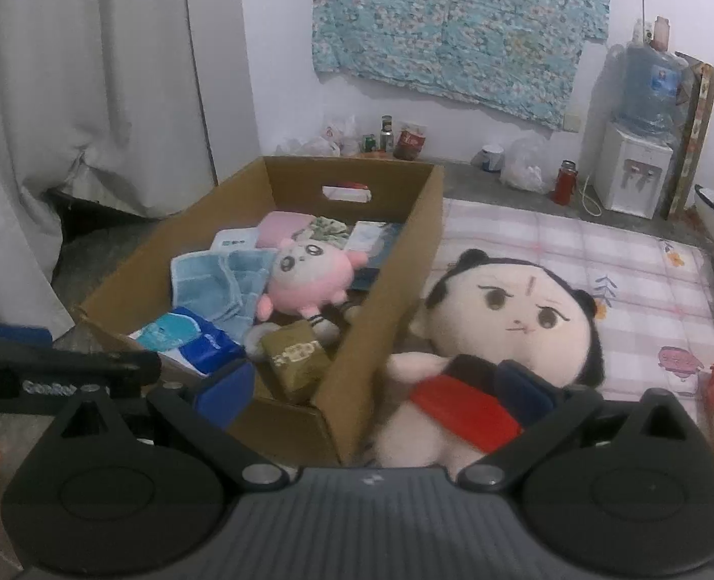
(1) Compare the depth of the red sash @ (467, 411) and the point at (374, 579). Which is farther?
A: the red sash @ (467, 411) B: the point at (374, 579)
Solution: A
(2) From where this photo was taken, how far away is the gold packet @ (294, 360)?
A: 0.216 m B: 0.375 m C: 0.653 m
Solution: B
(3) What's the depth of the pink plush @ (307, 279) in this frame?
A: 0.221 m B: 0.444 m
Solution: B
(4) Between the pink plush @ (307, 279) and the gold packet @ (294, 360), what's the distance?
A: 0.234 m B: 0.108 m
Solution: B
